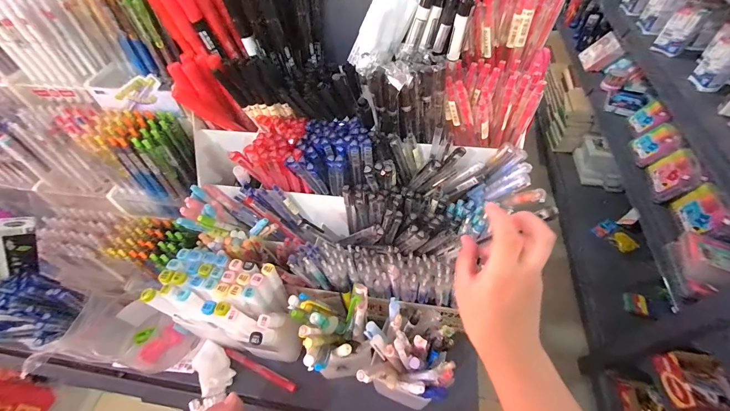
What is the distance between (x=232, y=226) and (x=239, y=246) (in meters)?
0.033

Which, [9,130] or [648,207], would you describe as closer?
[9,130]

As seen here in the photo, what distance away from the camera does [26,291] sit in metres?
0.379

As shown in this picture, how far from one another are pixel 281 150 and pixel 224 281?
166 millimetres

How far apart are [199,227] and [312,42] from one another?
270 mm

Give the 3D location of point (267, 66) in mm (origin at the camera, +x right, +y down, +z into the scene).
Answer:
(-113, -161, 361)

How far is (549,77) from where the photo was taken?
2076mm

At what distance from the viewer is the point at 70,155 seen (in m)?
0.448

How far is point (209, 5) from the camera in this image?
1.140 feet

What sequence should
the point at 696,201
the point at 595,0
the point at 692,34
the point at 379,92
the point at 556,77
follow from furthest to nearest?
the point at 556,77, the point at 595,0, the point at 692,34, the point at 696,201, the point at 379,92

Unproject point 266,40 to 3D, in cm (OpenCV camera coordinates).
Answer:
(-11.0, -18.4, 34.7)

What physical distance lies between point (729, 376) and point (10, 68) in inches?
61.57

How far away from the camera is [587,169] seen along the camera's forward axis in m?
1.713

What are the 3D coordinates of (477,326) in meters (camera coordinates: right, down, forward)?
(0.099, 0.107, 0.276)

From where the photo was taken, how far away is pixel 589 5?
180.2 cm

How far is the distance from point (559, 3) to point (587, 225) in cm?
174.5

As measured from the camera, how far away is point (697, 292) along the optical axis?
0.880 m

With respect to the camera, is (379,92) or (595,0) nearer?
(379,92)

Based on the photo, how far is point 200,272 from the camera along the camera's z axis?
0.370 metres

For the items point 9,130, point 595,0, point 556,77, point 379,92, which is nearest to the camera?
point 379,92

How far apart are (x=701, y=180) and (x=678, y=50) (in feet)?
1.830

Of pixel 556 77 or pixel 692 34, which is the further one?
pixel 556 77

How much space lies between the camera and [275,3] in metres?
0.328
